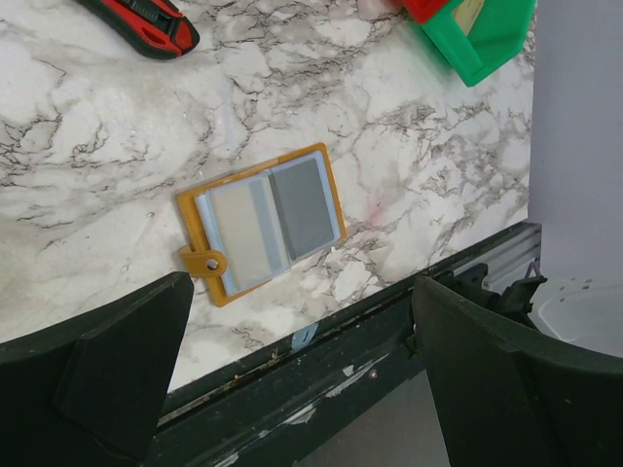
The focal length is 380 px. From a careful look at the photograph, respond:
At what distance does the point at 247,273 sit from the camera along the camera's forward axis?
33.3cm

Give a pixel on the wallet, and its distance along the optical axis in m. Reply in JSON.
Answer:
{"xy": [200, 261], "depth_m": 0.290}

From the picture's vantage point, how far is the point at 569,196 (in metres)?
0.69

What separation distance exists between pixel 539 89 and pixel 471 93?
9.22 inches

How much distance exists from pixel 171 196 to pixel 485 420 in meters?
0.27

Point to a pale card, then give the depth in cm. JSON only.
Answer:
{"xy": [238, 234], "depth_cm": 32.2}

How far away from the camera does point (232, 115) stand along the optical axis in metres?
0.32

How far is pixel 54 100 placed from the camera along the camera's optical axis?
23.9 cm

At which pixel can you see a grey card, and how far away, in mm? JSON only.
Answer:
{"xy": [303, 206], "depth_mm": 364}

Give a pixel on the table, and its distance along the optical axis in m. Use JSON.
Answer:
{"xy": [98, 146], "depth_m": 0.258}

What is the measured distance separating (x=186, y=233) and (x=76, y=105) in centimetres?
11.5

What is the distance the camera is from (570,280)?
42.6 centimetres

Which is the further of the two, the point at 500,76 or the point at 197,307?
the point at 500,76

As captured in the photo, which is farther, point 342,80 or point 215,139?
point 342,80

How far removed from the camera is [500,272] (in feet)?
2.23

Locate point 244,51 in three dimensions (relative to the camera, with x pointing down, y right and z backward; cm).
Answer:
(-15.5, -5.8, -31.5)

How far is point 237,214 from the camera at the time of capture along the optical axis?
319mm

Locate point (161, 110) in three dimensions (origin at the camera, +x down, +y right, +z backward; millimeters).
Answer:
(-95, -113, -281)

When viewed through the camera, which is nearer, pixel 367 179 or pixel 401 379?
pixel 367 179

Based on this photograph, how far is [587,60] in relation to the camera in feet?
2.02

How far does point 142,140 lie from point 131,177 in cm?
2.8
